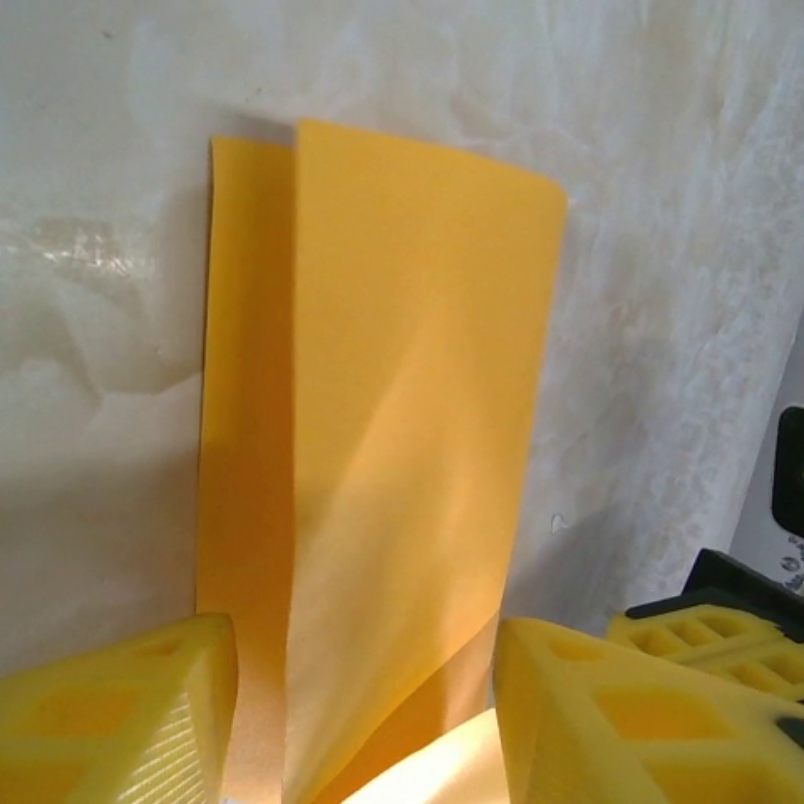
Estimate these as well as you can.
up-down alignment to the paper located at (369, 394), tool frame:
2.7 centimetres up
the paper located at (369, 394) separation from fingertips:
3.9 centimetres
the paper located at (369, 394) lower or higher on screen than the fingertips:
higher
